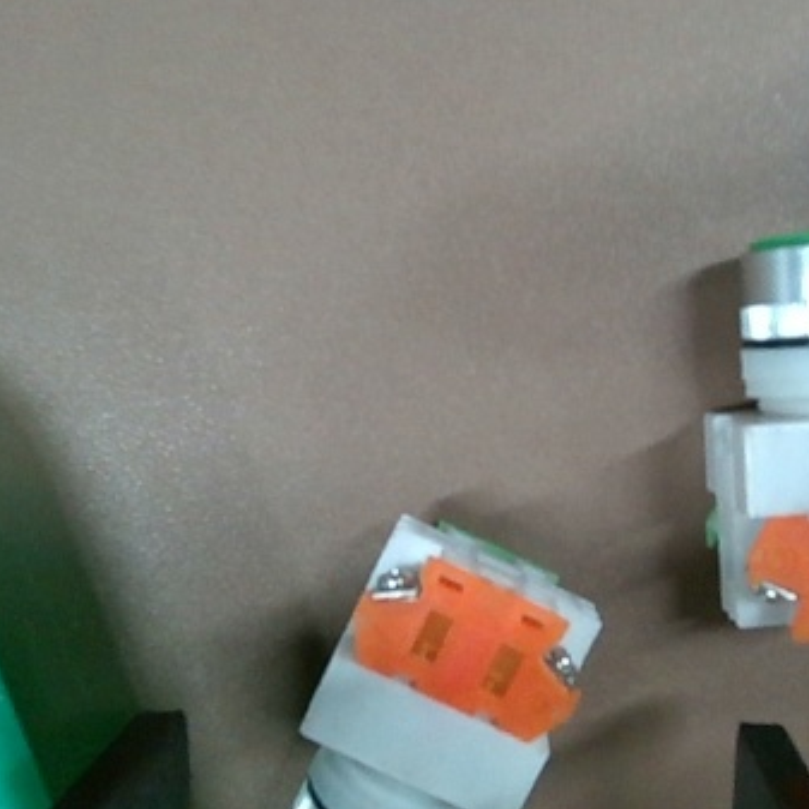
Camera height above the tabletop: 0.164 m
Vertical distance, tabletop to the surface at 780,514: 0.029 m
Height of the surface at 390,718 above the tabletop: 0.026 m
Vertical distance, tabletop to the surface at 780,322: 0.023 m
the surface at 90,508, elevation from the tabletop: 0.000 m
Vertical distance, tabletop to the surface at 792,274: 0.024 m
